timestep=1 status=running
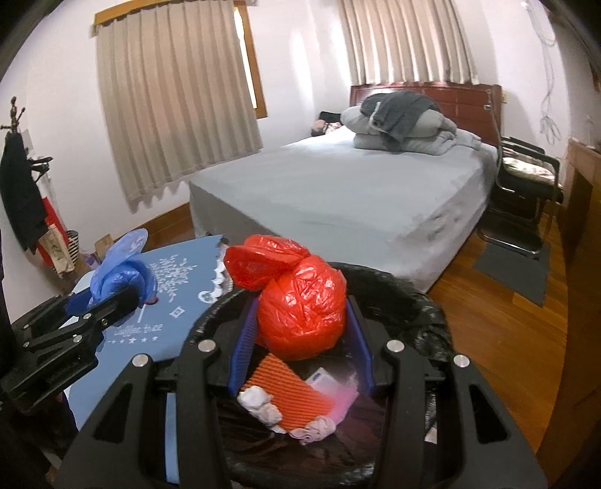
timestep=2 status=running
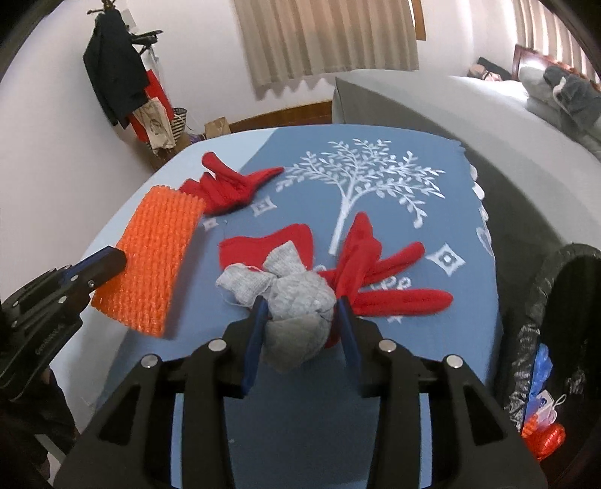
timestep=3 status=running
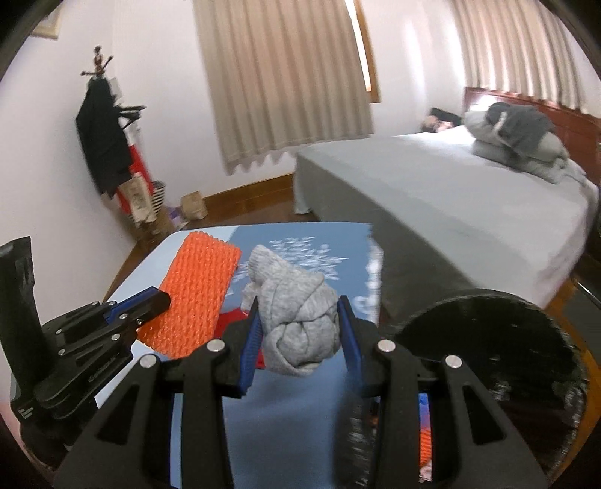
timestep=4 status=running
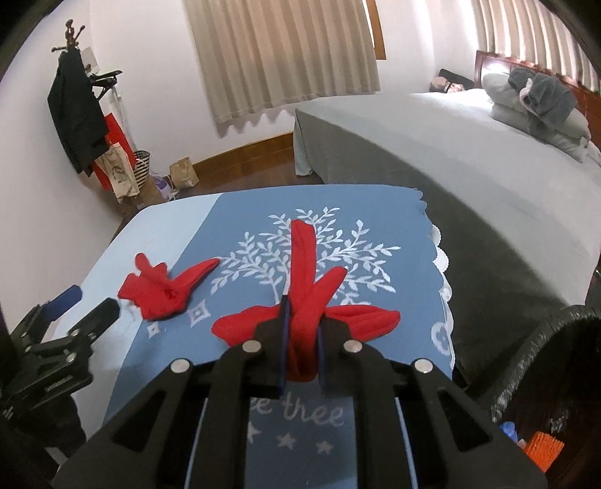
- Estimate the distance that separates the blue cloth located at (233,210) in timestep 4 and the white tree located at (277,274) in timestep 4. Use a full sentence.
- Measured point to point, the blue cloth located at (233,210) in timestep 4 and the white tree located at (277,274) in timestep 4 are 16.3 cm apart.
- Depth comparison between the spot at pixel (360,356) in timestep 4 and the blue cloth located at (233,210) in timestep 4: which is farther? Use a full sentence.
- Depth comparison of the spot at pixel (360,356) in timestep 4 and the blue cloth located at (233,210) in timestep 4: the farther is the blue cloth located at (233,210) in timestep 4.
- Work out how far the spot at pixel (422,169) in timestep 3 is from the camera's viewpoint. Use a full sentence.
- The estimated depth of the spot at pixel (422,169) in timestep 3 from the camera is 90.5 cm.
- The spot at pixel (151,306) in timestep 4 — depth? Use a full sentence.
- The distance from the camera to the spot at pixel (151,306) in timestep 4 is 20.6 cm.
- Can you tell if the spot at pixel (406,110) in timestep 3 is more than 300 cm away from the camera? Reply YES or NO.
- NO
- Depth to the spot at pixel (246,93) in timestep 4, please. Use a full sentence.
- Seen from the camera, the spot at pixel (246,93) in timestep 4 lies at a depth of 153.9 cm.
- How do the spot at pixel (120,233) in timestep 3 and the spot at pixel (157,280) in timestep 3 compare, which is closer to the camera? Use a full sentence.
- Of the spot at pixel (157,280) in timestep 3 and the spot at pixel (120,233) in timestep 3, the one nearer the lens is the spot at pixel (157,280) in timestep 3.
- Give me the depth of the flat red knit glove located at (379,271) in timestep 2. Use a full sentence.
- From the lens, the flat red knit glove located at (379,271) in timestep 2 is about 15.2 cm away.
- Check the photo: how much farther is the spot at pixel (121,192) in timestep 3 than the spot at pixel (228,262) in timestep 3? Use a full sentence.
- The spot at pixel (121,192) in timestep 3 is farther from the camera than the spot at pixel (228,262) in timestep 3 by 88.6 cm.
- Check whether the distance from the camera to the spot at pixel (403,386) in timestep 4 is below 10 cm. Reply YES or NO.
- YES
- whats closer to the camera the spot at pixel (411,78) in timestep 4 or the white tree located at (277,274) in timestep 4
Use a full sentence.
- Comparing how far the spot at pixel (411,78) in timestep 4 and the white tree located at (277,274) in timestep 4 are from the camera, the nearer is the white tree located at (277,274) in timestep 4.
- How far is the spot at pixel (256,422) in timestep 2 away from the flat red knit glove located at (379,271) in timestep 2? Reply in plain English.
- Straight-line distance, the spot at pixel (256,422) in timestep 2 to the flat red knit glove located at (379,271) in timestep 2: 12.9 cm.
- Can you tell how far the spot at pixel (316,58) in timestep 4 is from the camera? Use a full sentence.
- The range from the camera to the spot at pixel (316,58) in timestep 4 is 145.0 cm.
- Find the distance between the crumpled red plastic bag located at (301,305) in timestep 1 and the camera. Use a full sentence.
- Along the camera's viewing axis, the crumpled red plastic bag located at (301,305) in timestep 1 is 10.5 cm out.
